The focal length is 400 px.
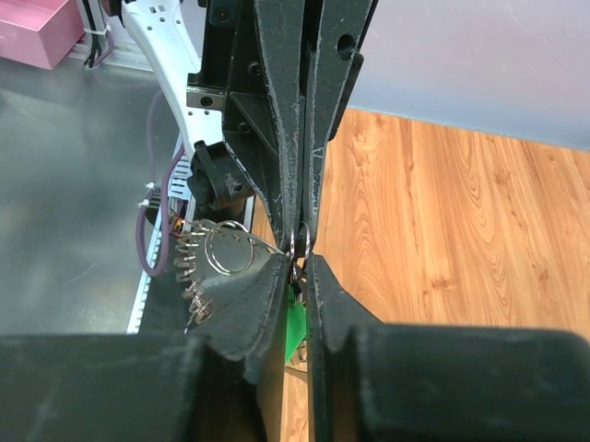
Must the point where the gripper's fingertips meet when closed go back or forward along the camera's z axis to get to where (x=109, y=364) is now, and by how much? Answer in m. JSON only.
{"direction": "back", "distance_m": 0.116}

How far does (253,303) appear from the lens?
0.098m

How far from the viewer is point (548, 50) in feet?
2.129

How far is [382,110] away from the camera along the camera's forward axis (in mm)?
783

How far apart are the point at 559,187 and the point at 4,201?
89.2 centimetres

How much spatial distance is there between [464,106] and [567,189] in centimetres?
24.2

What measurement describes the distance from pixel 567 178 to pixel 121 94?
0.807 meters

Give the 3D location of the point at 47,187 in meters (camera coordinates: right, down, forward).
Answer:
(-0.338, -0.046, 0.536)

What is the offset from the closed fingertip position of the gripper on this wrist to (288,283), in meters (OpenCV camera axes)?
(0.003, 0.003, -0.021)

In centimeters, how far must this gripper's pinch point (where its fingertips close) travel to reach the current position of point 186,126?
33.2

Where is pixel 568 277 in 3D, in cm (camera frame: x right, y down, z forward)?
(43.6, 9.0, 62.5)

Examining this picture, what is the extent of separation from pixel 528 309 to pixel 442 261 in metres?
0.143

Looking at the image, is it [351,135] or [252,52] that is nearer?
[252,52]

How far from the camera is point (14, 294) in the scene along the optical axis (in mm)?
464

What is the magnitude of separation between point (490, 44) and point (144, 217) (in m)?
0.612

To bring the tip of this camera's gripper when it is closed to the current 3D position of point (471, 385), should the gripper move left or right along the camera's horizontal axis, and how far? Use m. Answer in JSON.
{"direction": "right", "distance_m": 0.020}

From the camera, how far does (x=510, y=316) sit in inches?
22.51

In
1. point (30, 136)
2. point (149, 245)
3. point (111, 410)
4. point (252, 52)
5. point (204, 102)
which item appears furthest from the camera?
point (30, 136)

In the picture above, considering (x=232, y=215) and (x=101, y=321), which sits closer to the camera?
(x=101, y=321)

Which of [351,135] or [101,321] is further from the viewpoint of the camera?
[351,135]

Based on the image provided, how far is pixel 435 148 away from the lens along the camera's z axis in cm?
70.9

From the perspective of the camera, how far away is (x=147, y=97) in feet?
2.115

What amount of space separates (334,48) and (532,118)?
78.7cm

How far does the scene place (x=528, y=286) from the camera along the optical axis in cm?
60.3

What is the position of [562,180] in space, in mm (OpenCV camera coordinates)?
(498, -75, 728)

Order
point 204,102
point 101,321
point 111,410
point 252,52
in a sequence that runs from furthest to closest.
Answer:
1. point 101,321
2. point 204,102
3. point 252,52
4. point 111,410

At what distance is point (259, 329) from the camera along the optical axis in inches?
3.26
